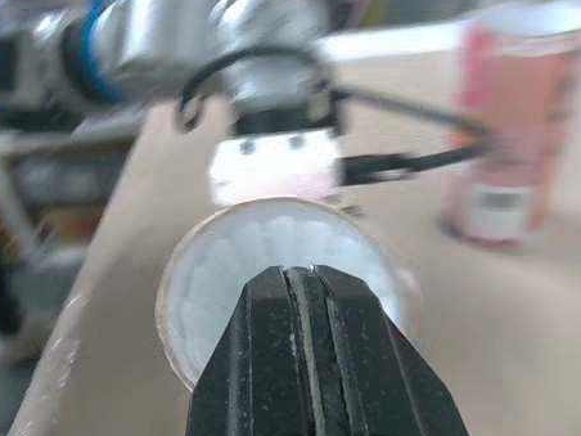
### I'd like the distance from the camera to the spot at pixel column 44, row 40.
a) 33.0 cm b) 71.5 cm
a)

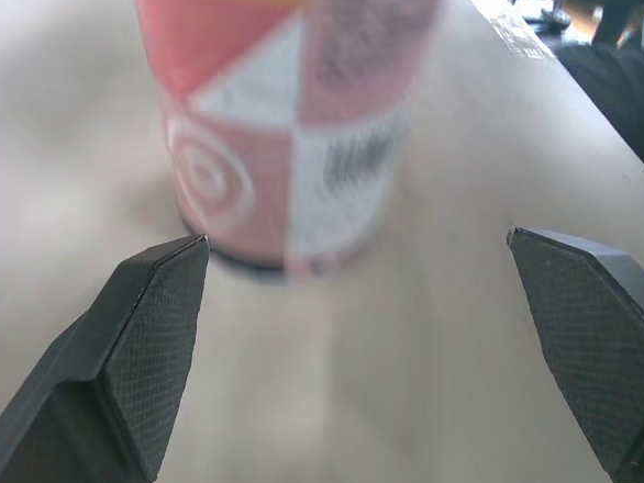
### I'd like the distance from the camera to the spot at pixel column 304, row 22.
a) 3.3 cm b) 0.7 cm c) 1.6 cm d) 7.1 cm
d)

